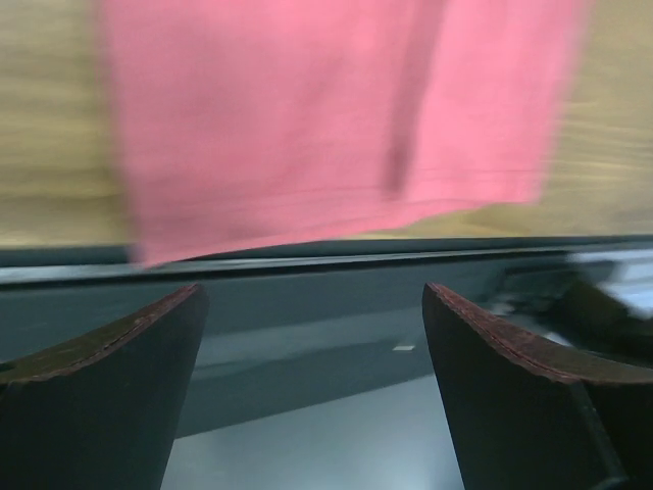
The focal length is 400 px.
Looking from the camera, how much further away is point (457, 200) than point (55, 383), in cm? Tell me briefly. Roughly 19 centimetres farther from the camera.
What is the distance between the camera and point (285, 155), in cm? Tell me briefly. Its depth is about 20 centimetres.
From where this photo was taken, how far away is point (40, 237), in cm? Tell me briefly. That's 17 centimetres.
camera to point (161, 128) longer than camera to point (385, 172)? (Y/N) N.
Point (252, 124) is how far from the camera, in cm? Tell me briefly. It's about 19 centimetres away.
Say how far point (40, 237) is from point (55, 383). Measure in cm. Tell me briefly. I get 13 centimetres.
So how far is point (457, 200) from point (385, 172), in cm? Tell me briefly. Estimated: 6 centimetres.
